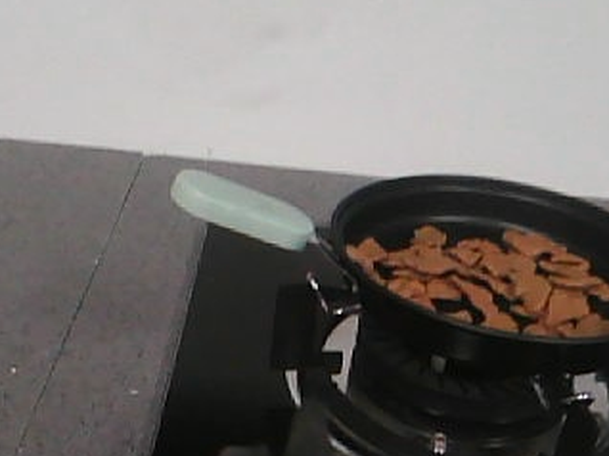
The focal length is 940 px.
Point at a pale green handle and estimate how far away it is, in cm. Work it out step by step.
Position in the image: (217, 200)
Opposite edges: (172, 184), (315, 235)
Size in the image = √((315 - 172)² + (235 - 184)²) = 152 px
Physical size ≈ 6.5 cm
Distance = focal length · physical size / size in the image = 940 · 6.5 / 152 = 40.2 cm
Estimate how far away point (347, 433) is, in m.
0.433
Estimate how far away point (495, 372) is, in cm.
43.1
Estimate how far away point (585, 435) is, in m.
0.380
